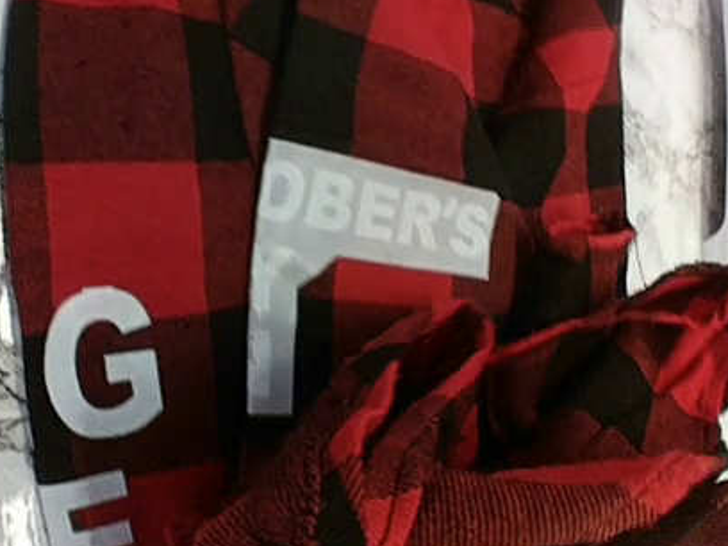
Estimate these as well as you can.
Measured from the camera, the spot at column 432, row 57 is 17 centimeters away.
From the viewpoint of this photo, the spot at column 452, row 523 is 11 centimeters away.
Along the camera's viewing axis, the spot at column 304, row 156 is 15 centimeters out.
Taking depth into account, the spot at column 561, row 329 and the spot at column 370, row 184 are 8 centimeters apart.
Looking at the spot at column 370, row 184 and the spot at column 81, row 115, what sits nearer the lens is the spot at column 81, row 115.
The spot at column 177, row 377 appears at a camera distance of 14 centimeters.
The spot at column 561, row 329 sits 18 centimeters from the camera.
